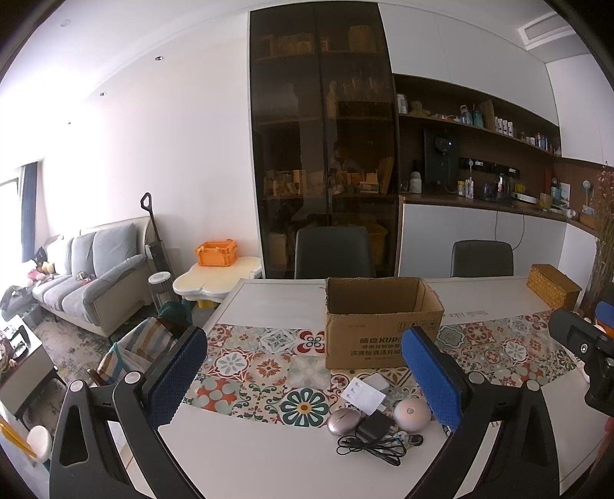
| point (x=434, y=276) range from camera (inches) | 50.1 |
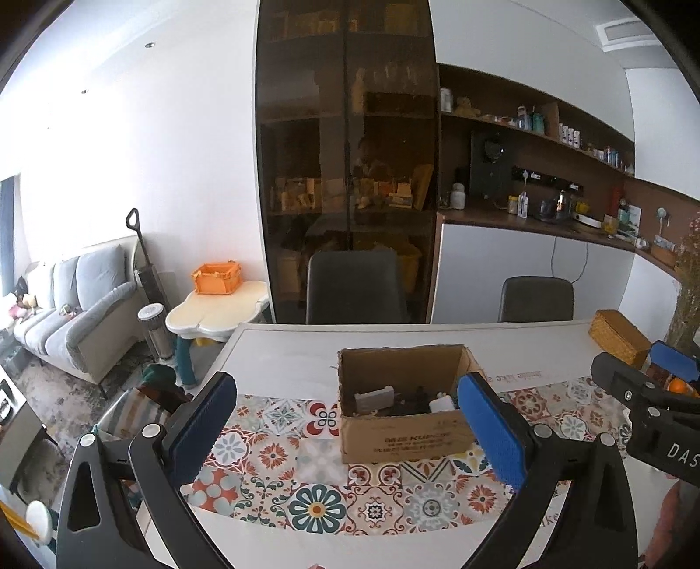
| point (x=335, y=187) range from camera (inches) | 47.1 |
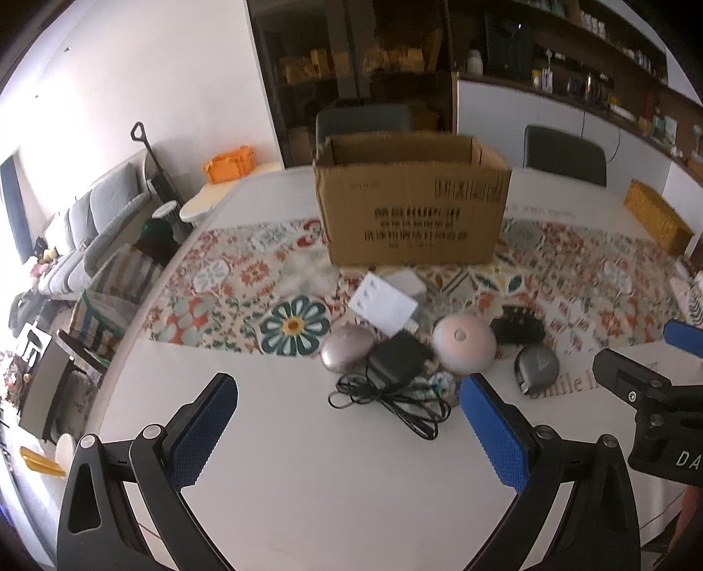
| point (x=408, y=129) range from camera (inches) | 33.7 |
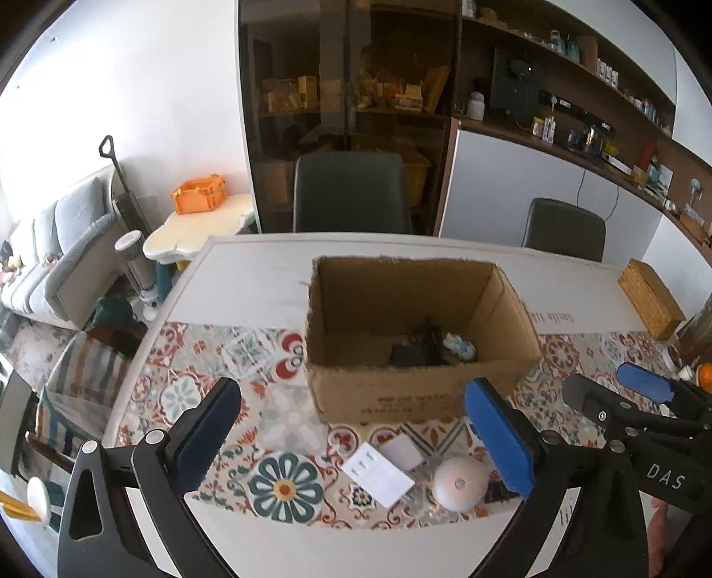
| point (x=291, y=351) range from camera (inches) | 16.2 |
